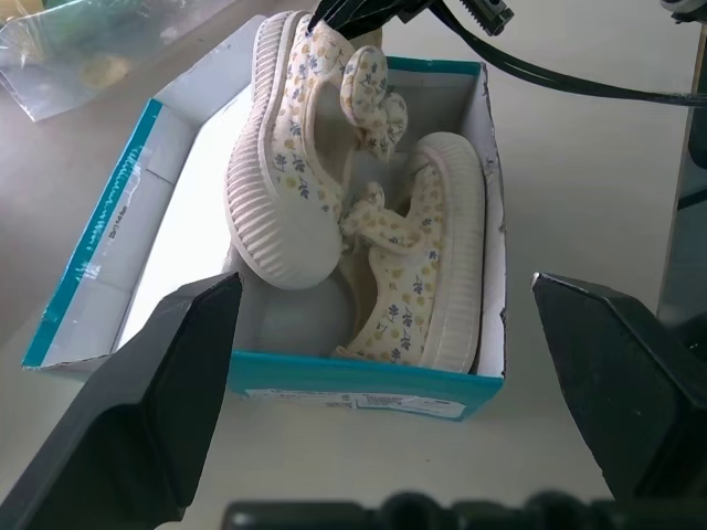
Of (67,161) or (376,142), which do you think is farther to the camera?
(67,161)

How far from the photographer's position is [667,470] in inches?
2.43

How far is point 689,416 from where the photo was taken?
58 millimetres

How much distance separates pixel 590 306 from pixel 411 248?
0.145 metres

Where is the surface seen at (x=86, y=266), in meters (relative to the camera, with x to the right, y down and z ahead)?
(-0.141, -0.001, 0.228)

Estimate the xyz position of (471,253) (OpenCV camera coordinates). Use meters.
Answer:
(0.058, -0.007, 0.213)

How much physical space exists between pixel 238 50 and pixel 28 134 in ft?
0.792

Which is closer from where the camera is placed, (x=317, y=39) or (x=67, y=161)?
(x=317, y=39)

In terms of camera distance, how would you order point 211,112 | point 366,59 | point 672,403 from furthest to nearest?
1. point 211,112
2. point 366,59
3. point 672,403

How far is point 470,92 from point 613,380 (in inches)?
9.46

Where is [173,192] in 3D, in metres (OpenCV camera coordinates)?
(-0.121, -0.052, 0.294)

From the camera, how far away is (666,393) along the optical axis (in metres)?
0.061

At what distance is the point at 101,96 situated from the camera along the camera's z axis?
0.399 m

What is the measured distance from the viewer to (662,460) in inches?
2.45

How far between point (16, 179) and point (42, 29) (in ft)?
0.455

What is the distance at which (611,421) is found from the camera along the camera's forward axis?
72 millimetres

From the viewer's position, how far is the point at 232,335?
0.309 feet

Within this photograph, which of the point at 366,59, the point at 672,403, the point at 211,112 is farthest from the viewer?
the point at 211,112

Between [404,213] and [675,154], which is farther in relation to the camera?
[675,154]

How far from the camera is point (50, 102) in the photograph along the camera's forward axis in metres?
0.391

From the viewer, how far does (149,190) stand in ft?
0.900

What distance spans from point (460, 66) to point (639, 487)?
25.2 cm

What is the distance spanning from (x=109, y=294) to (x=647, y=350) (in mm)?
250
